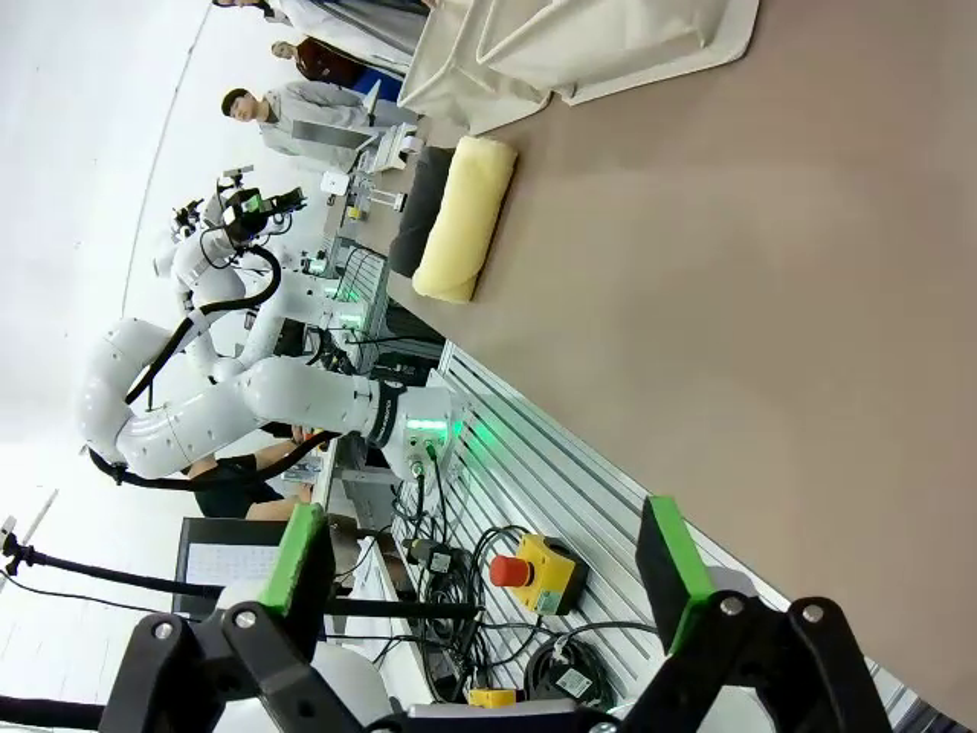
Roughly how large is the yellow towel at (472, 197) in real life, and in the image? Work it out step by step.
Physical size ≈ 20.7 cm
Edges: (438, 299), (491, 141)
Size in pixels = √((491 - 438)² + (299 - 141)²) = 167 px
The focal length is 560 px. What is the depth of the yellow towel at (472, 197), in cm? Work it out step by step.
Distance = focal length · physical size / size in pixels = 560 · 20.7 / 167 = 69.4 cm
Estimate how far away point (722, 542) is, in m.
0.30
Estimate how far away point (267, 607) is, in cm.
9.4
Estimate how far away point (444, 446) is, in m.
1.01
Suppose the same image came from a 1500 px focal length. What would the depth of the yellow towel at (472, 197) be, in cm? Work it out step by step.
Distance = focal length · physical size / size in pixels = 1500 · 20.7 / 167 = 185.9 cm
